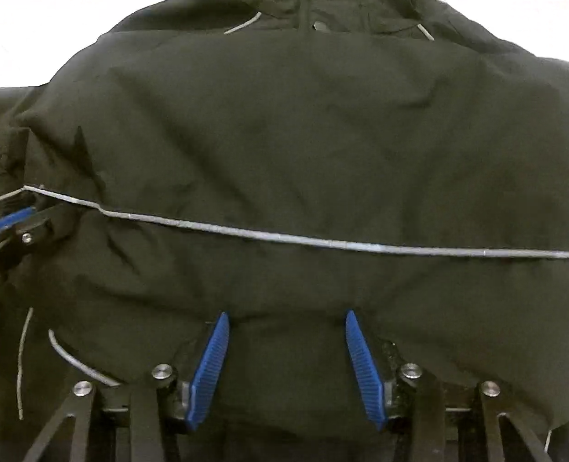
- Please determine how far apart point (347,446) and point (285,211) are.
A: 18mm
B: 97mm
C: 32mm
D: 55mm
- B
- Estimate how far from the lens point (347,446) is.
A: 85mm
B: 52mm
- A
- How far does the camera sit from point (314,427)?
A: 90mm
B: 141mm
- A
